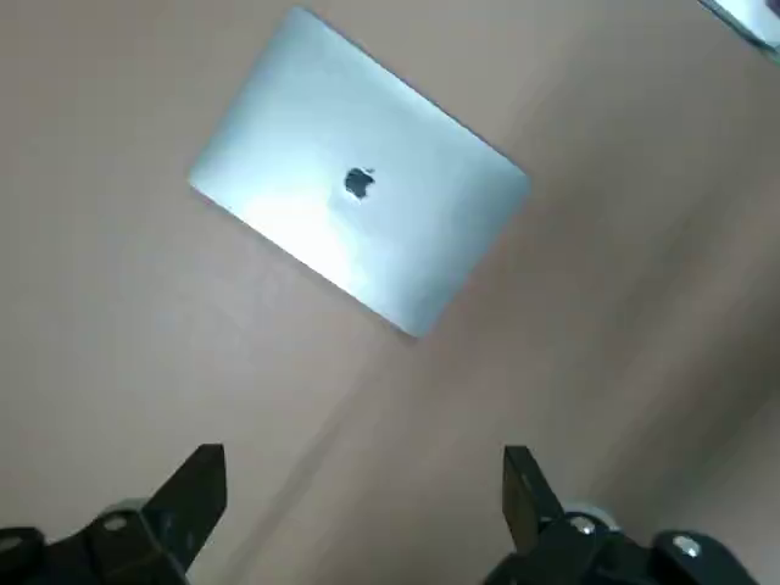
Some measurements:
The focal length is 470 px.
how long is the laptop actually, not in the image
close to 11.8 inches
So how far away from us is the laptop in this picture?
That's 19.2 inches.
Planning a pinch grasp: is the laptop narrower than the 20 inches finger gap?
yes
